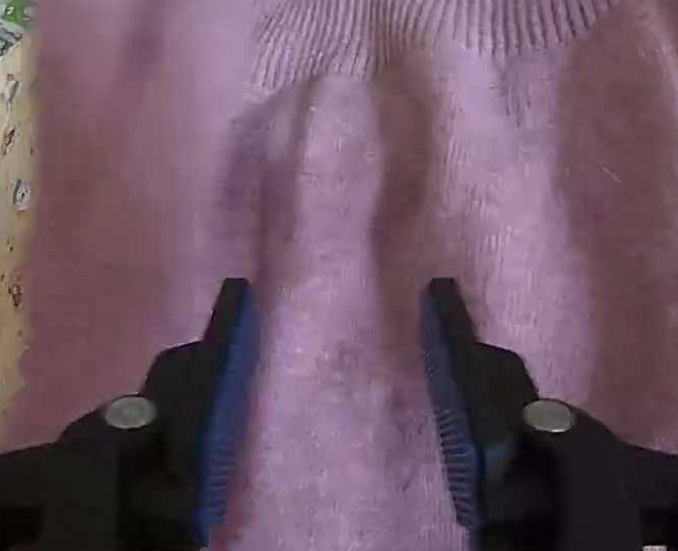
**Pixel [493, 92] and pixel [290, 82]: which is further from the camera?**
pixel [290, 82]

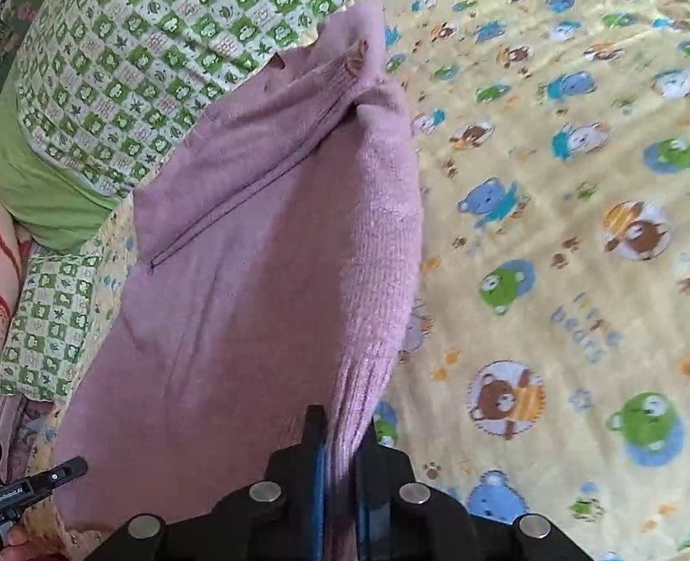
**Pixel [229, 229] and pixel [474, 451]: which is further from the camera?**
pixel [229, 229]

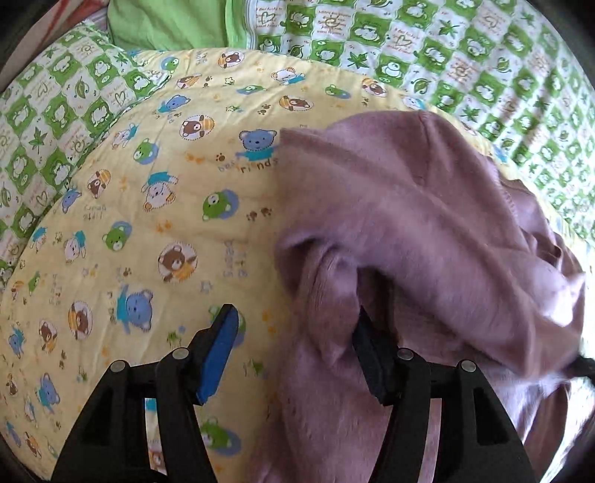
**Pixel [328, 308] and pixel [190, 198]: which is further from the camera?**
pixel [190, 198]

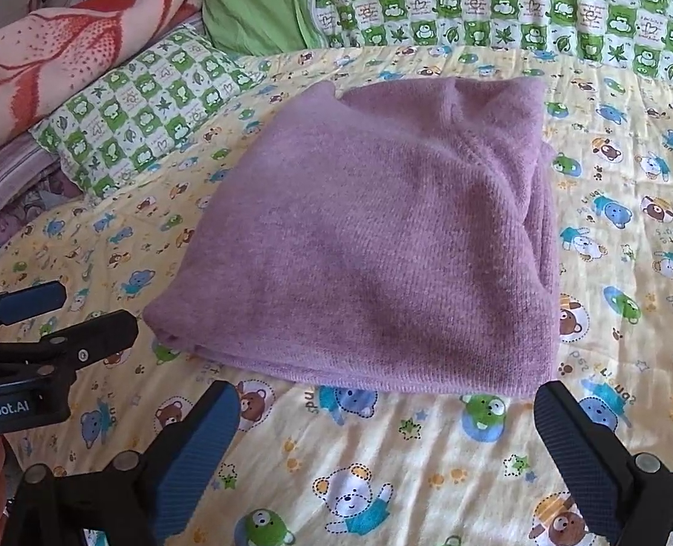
**Pixel [69, 296] and pixel [583, 377]: which is further from the camera?**
pixel [69, 296]

